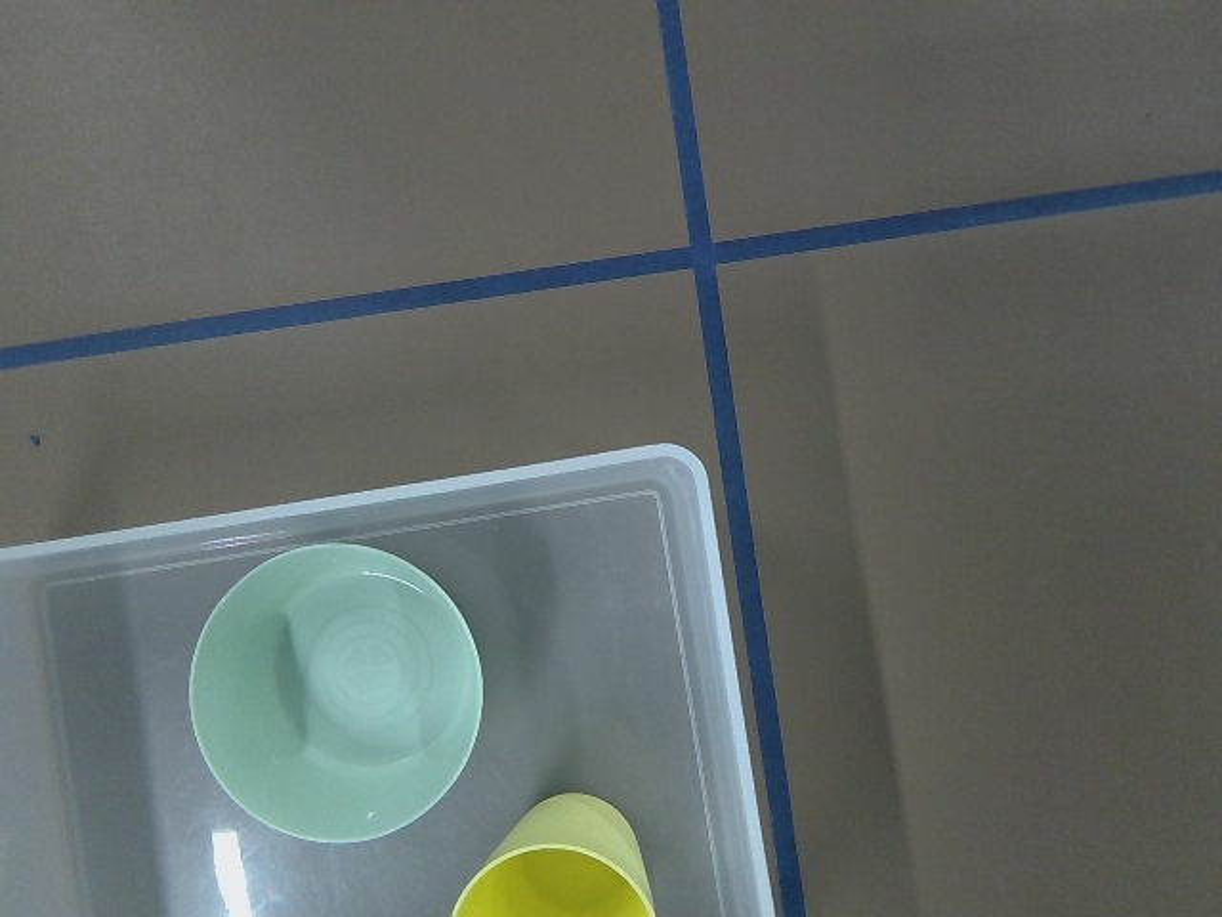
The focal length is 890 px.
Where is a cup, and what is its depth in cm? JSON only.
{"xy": [560, 872], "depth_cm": 38.4}
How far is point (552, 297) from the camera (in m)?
0.401
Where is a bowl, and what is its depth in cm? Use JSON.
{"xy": [335, 690], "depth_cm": 39.8}
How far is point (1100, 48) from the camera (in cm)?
39.5
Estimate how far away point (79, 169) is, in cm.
41.0
